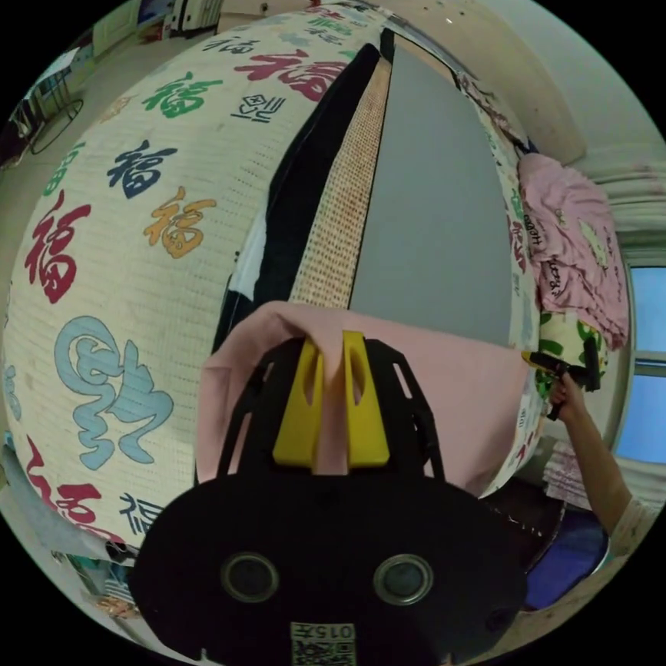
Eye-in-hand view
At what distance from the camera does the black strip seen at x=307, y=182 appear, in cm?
24.3 centimetres
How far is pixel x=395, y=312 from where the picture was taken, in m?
0.308 metres
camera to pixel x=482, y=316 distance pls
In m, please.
0.423 metres
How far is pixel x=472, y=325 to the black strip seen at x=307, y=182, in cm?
41.1 centimetres
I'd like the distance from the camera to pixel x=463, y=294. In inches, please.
15.1 inches
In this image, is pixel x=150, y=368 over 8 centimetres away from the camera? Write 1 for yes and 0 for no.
1
